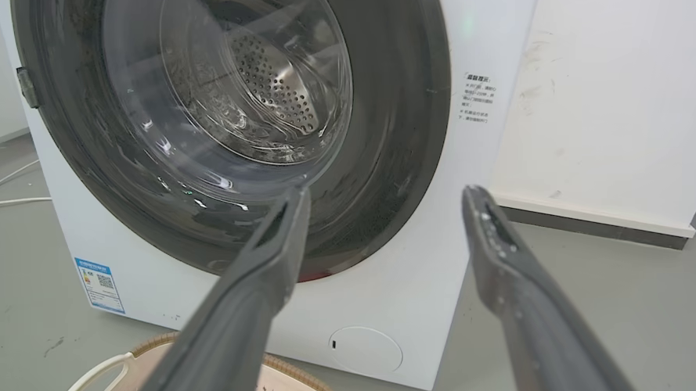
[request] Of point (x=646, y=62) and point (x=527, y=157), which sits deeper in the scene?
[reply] Point (x=527, y=157)
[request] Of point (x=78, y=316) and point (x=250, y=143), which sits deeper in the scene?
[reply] Point (x=78, y=316)
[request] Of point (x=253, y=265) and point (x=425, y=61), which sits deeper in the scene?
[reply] Point (x=425, y=61)
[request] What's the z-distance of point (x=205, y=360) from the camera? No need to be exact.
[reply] 3in
